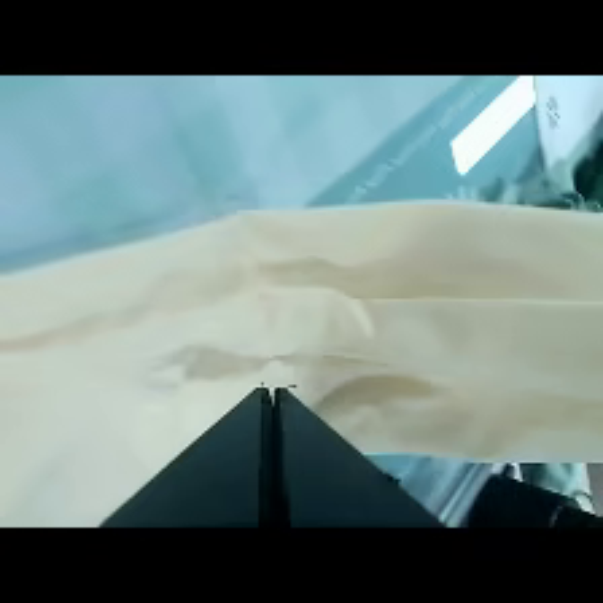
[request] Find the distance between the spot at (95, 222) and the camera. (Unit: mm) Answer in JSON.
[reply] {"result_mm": 301}
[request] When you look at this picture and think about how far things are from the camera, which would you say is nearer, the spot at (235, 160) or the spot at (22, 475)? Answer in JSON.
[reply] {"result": "spot at (22, 475)"}
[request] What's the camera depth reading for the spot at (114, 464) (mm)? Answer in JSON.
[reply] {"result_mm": 328}
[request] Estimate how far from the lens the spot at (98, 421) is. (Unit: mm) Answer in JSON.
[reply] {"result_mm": 317}
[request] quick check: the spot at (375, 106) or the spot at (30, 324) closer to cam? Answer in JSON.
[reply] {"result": "spot at (30, 324)"}
